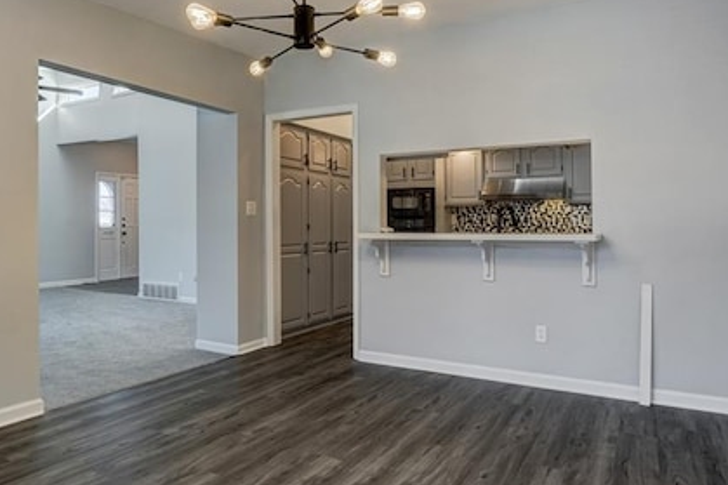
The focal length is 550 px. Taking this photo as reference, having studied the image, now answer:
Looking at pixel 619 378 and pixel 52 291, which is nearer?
pixel 619 378

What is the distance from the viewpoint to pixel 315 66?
5.10 m

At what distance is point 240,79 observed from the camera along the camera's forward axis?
5082mm

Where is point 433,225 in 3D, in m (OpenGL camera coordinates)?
(0.82, 0.21, -6.76)

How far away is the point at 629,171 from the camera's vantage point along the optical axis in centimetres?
391

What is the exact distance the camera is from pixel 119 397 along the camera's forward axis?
383cm

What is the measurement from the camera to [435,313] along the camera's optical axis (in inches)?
183

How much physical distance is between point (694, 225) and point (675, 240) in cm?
15

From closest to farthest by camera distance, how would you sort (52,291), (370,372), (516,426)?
(516,426)
(370,372)
(52,291)

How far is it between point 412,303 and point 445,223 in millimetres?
2534

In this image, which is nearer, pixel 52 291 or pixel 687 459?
pixel 687 459

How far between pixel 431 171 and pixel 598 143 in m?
3.11

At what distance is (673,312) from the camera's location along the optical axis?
12.5ft

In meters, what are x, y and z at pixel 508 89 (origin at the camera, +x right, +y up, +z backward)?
(1.08, 1.16, -4.28)

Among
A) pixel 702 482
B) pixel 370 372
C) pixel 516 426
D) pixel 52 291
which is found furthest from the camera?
pixel 52 291

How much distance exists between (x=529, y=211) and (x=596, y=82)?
109 inches

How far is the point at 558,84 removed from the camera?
411 centimetres

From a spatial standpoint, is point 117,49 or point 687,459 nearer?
point 687,459

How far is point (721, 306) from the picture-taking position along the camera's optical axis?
3.67 m

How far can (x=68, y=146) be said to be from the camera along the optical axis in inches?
411

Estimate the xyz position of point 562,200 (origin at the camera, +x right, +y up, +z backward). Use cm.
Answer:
(222, 48, -642)

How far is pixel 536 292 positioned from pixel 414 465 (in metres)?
1.88

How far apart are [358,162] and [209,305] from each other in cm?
198
